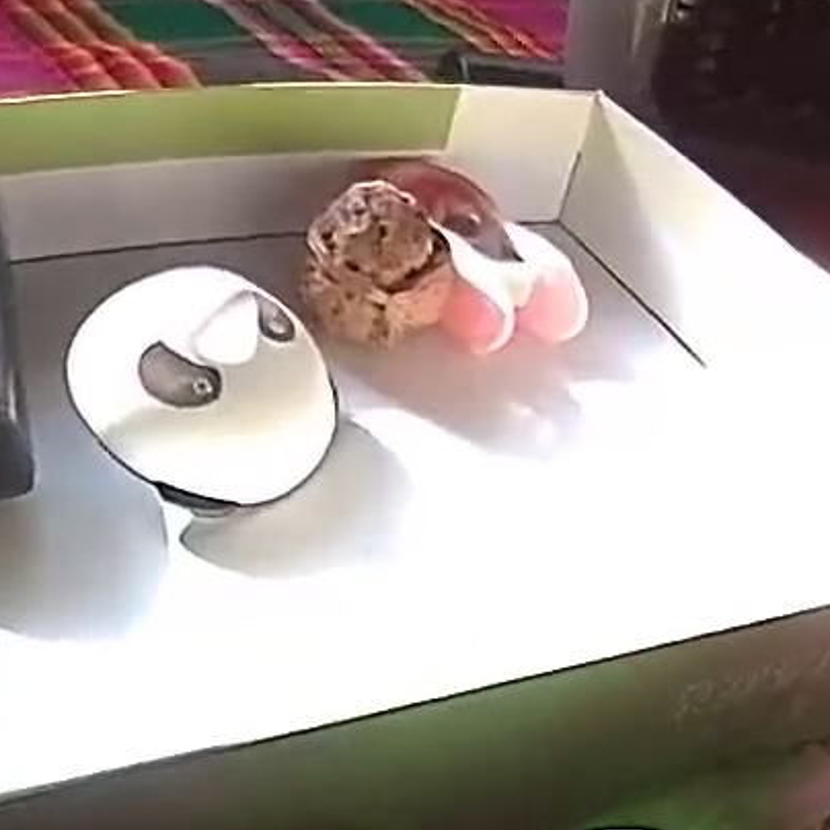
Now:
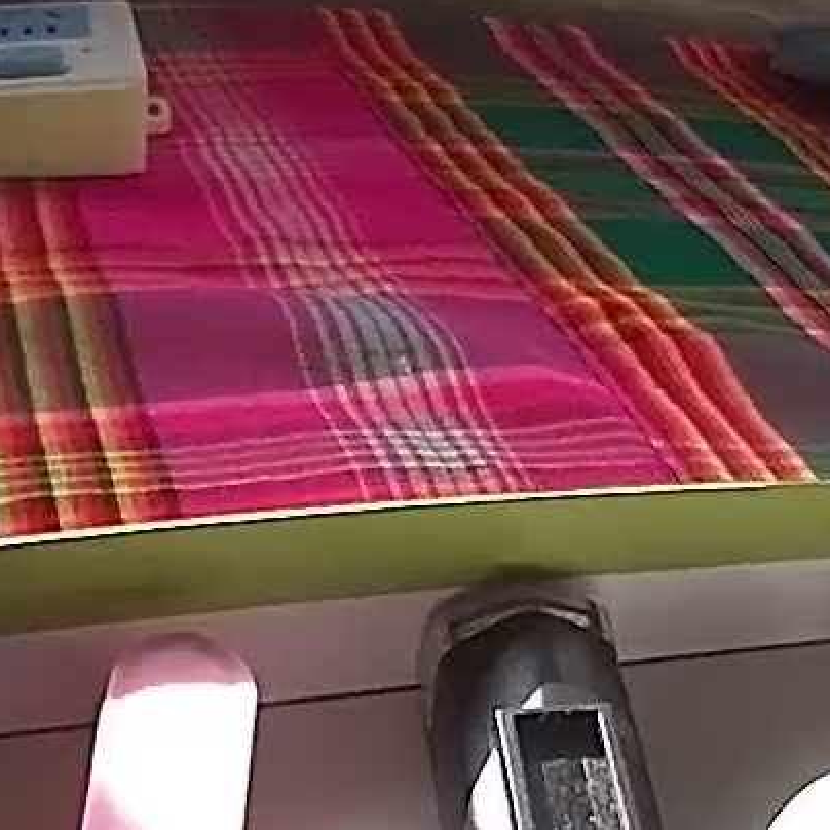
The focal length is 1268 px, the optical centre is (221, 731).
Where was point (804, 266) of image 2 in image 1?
[305, 22]
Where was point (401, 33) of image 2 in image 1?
out of view
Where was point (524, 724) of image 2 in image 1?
out of view
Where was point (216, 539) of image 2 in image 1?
out of view
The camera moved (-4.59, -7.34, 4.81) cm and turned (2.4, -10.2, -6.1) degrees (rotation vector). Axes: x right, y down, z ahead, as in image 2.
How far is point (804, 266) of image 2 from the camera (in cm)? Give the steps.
Same point in image 1: (305, 22)
Lens distortion: too large to triangulate
Estimated depth ≈ 29.6 cm
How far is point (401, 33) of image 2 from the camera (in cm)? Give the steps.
Same point in image 1: out of view, so can't triangulate
Estimated depth ≈ 38.6 cm
